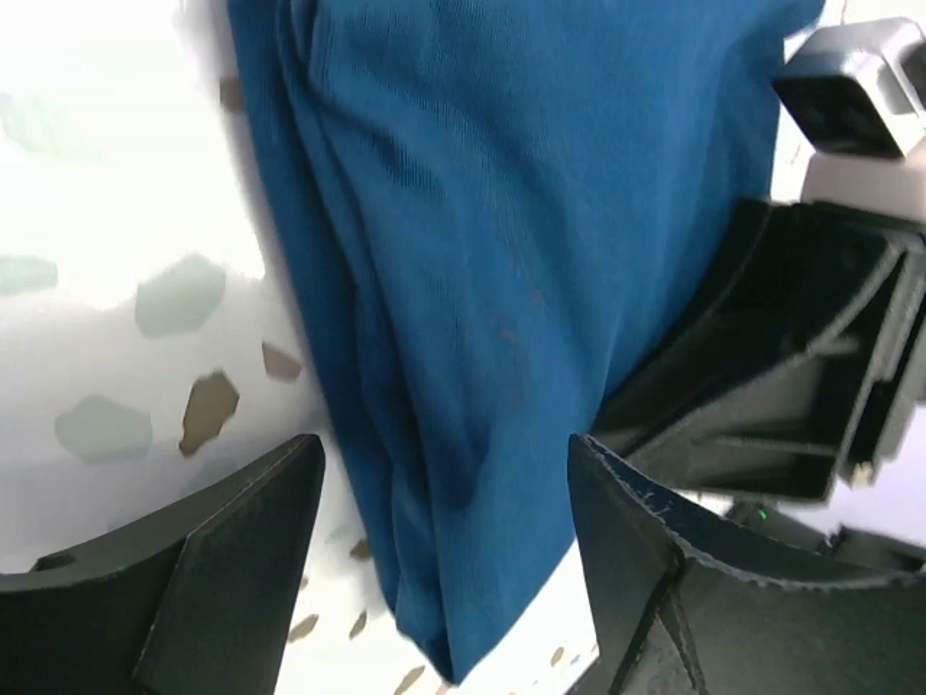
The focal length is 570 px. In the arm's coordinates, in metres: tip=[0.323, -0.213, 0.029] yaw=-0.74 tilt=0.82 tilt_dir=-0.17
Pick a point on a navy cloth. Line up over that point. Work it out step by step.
Navy cloth: at (502, 180)
Spot straight below the gripper: (440, 444)
Offset right in the picture ≈ 0.024 m
Offset up in the picture ≈ 0.064 m
Picture right, in the arm's axes = (cos(yaw), sin(yaw)) = (cos(-0.74), sin(-0.74)) = (0.738, -0.674)
Picture up, in the arm's axes = (-sin(yaw), cos(yaw)) = (0.674, 0.738)
Move = offset right × picture right + offset up × picture up = 0.024 × (0.738, -0.674) + 0.064 × (0.674, 0.738) = (0.061, 0.031) m
New position = tip + move = (0.323, -0.213) + (0.061, 0.031) = (0.384, -0.182) m
Length of the move = √(0.061² + 0.031²) = 0.068 m
Already lined up (within 0.02 m)? 0.068 ≥ 0.02, so no
